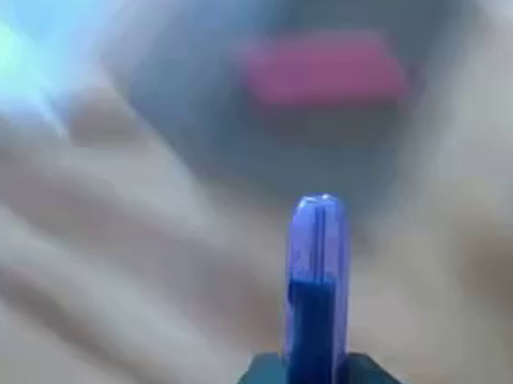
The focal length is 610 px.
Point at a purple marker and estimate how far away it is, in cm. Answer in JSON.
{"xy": [314, 284], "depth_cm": 10.1}
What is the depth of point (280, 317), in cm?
31.9
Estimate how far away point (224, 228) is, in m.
0.339
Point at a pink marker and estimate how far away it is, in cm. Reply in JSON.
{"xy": [323, 69], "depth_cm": 36.0}
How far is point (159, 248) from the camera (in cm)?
34.1
